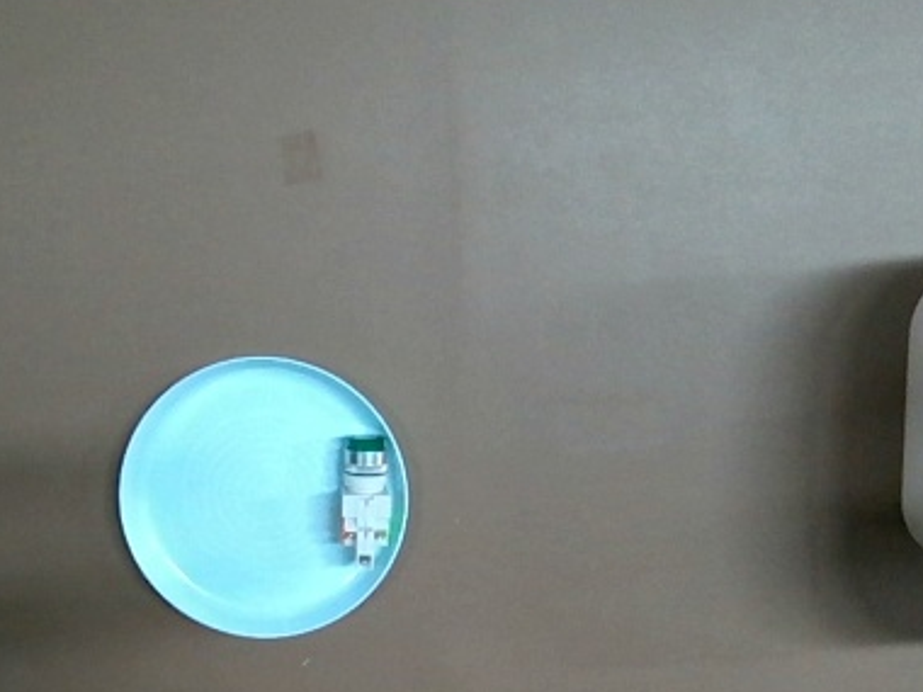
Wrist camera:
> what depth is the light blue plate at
24.1 in from the camera.
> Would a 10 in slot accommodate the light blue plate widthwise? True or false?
True
